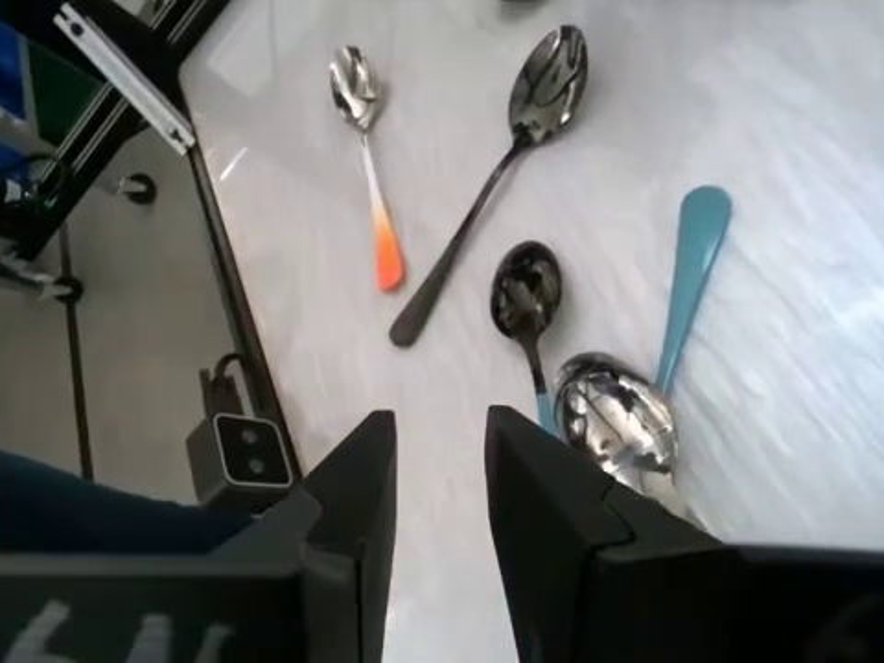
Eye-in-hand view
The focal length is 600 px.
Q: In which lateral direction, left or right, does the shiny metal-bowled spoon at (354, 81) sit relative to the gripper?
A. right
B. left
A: B
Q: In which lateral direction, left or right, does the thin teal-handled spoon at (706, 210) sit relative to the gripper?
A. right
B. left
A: A
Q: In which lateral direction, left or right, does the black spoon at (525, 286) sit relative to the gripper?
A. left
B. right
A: B
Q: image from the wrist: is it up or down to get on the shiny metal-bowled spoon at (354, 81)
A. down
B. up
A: B
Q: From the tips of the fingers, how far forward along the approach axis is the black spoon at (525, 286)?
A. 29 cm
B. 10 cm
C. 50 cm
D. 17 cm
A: D
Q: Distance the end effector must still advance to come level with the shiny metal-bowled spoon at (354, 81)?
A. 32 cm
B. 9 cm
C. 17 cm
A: A
